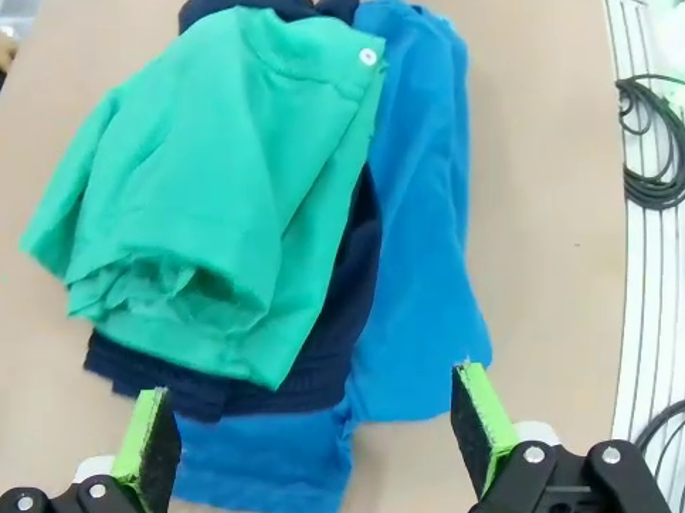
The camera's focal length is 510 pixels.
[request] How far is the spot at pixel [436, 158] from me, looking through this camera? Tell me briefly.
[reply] Somewhere near 34.0 centimeters.
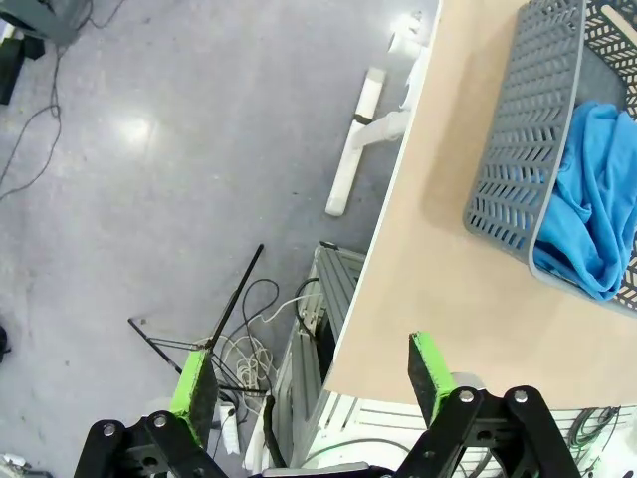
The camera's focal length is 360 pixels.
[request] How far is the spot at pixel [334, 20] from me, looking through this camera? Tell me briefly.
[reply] Somewhere near 106.8 centimeters.
